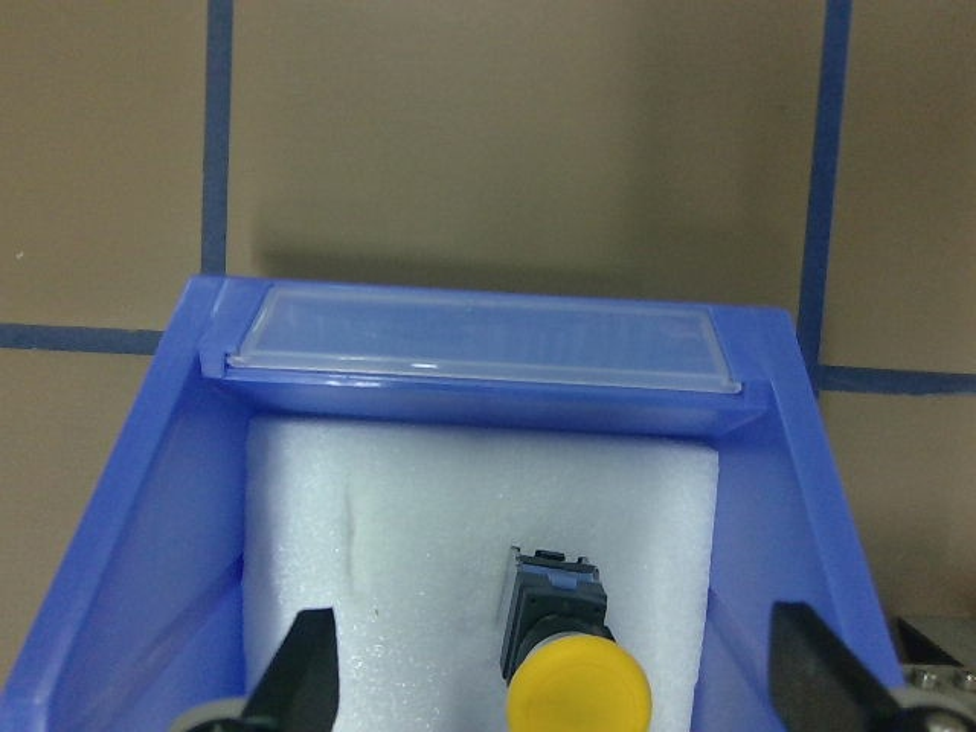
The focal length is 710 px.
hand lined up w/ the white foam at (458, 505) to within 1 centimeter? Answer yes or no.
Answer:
No
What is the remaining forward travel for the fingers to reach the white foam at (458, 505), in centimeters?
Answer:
9.8 centimeters
